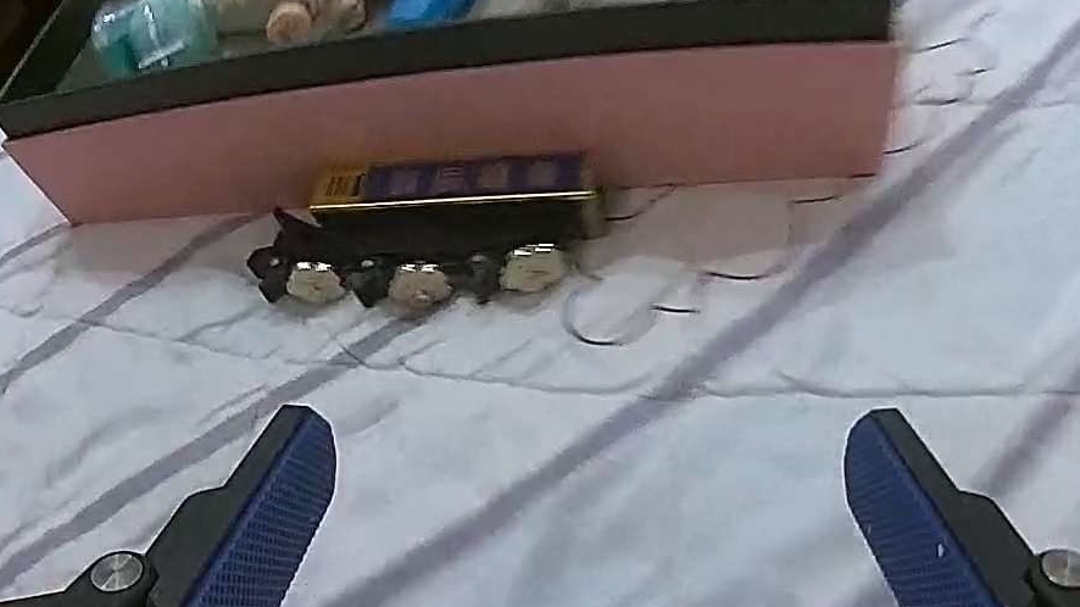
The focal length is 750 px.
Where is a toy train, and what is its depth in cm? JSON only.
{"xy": [436, 240], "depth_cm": 19.1}
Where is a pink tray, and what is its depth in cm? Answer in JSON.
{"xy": [479, 106], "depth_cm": 18.4}
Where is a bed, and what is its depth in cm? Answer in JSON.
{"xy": [723, 606], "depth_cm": 13.5}
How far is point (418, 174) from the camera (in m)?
0.198
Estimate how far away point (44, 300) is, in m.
0.211
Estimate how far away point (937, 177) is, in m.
0.190
